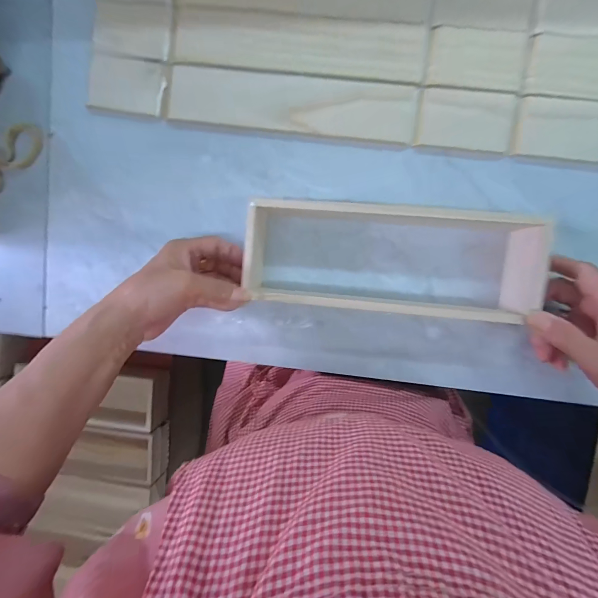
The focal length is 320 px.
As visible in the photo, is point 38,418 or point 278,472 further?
point 38,418

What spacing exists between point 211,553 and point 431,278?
308 millimetres

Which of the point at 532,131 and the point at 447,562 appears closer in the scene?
the point at 447,562

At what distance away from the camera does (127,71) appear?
35.7 centimetres

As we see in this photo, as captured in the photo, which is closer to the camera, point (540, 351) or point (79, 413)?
point (79, 413)

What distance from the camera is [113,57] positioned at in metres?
0.36

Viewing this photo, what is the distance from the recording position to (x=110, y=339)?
264 millimetres

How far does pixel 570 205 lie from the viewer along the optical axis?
0.33 meters

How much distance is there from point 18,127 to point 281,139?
317 millimetres

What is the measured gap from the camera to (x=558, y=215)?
33.5 cm

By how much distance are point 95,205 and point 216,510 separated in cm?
37.4

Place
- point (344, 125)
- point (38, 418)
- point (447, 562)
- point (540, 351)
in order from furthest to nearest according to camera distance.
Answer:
point (344, 125) → point (540, 351) → point (38, 418) → point (447, 562)

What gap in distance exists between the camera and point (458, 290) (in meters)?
0.35

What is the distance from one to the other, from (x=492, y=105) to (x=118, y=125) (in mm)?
413

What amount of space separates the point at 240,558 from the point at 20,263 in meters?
0.44

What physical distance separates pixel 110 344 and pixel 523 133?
44.6 cm

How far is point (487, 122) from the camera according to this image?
32.8cm

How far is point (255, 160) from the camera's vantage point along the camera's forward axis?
14.37 inches

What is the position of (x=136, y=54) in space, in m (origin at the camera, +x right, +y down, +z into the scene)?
(-0.182, -0.274, 0.354)

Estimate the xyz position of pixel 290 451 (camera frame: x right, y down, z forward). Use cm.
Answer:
(-0.5, 9.4, 19.4)

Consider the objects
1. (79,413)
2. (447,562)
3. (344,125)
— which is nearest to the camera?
(447,562)

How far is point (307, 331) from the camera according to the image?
0.38 metres

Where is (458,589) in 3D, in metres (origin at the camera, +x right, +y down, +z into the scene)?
(0.062, 0.113, 0.123)
